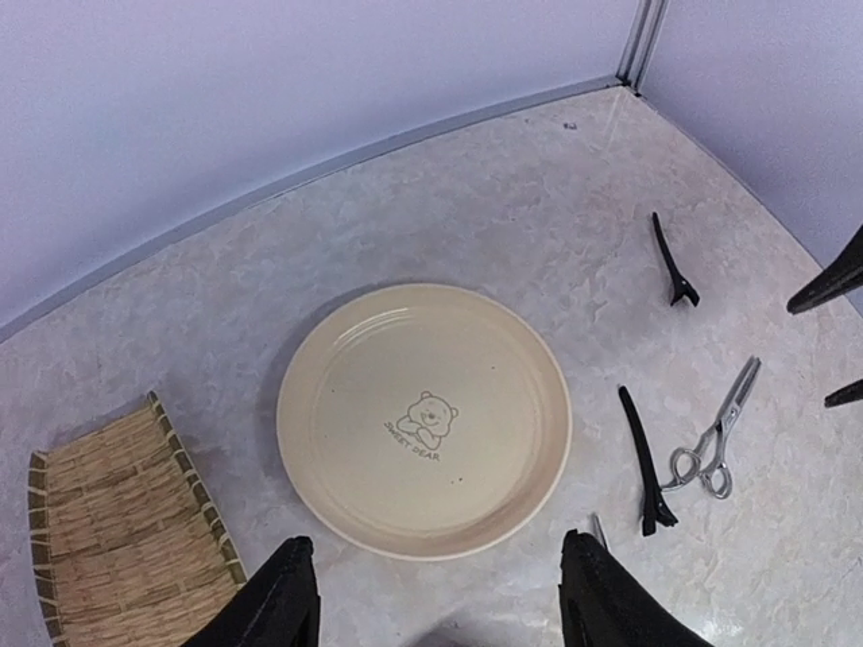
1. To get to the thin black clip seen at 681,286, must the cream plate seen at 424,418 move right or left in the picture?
right
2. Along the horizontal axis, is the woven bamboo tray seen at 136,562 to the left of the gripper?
yes
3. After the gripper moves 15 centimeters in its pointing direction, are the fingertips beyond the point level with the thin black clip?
no
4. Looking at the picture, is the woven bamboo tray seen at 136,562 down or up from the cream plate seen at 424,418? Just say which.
down
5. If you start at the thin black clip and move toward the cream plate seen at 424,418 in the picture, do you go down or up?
down
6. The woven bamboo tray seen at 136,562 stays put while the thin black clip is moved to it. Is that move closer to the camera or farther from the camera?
closer
